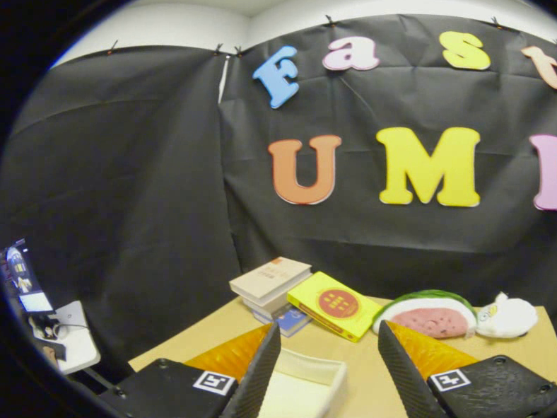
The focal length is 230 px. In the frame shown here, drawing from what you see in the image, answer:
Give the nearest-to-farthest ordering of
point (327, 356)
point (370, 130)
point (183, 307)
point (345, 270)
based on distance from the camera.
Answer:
point (327, 356) → point (370, 130) → point (345, 270) → point (183, 307)

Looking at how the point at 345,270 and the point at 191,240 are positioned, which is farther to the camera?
the point at 191,240

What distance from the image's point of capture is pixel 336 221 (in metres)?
0.87

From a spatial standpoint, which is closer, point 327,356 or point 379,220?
point 327,356

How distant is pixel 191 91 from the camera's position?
96.9 cm

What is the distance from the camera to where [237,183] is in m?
1.12

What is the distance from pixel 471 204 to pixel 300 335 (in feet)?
2.42

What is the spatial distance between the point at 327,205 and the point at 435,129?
1.739 ft

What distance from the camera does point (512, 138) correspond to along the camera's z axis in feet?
1.35

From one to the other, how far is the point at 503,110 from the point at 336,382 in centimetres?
100.1

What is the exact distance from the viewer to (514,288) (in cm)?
43.7

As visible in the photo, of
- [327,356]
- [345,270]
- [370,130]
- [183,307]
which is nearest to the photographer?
[327,356]

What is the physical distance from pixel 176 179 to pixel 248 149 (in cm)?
38.1

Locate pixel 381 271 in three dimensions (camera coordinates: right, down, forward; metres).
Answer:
(0.383, 0.273, 0.773)

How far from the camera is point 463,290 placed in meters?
0.58

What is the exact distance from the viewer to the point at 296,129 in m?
0.93

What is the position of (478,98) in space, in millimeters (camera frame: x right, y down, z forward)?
(644, -475, 459)

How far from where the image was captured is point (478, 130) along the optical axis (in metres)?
0.49

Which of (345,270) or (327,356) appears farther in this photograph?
(345,270)

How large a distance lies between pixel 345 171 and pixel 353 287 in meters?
0.54

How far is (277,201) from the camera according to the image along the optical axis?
103.0 centimetres

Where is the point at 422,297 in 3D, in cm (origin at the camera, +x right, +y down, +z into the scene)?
(35.5, 26.1, 45.3)

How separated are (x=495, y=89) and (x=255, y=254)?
1368mm
